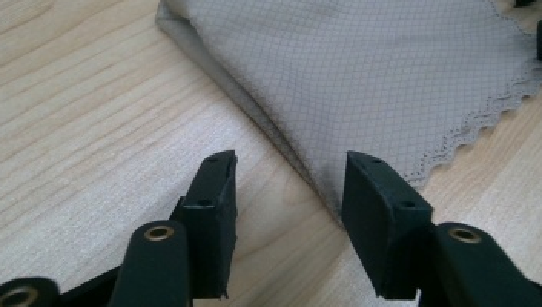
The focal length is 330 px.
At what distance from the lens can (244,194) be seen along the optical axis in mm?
113

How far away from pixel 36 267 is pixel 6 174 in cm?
3.5

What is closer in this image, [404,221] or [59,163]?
[404,221]

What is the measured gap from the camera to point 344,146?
0.107 meters

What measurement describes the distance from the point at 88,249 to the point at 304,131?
0.252ft

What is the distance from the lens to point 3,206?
103 mm

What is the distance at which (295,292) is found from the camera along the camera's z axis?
0.102m

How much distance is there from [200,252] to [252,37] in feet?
0.274

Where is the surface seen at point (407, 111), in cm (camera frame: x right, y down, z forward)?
(4.8, -1.5, 11.9)

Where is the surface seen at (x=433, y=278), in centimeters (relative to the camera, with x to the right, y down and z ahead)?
(3.3, 2.5, 6.7)

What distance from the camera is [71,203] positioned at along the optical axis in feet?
0.348

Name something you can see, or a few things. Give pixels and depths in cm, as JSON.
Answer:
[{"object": "cloth", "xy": [363, 60], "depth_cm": 12.9}]

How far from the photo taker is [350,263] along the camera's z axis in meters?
0.107

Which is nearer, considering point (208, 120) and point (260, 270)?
point (260, 270)

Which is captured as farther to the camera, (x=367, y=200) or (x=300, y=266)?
(x=300, y=266)

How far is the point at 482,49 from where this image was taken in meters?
0.143

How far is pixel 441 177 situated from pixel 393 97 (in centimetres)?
3.3

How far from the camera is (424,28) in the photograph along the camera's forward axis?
147 millimetres
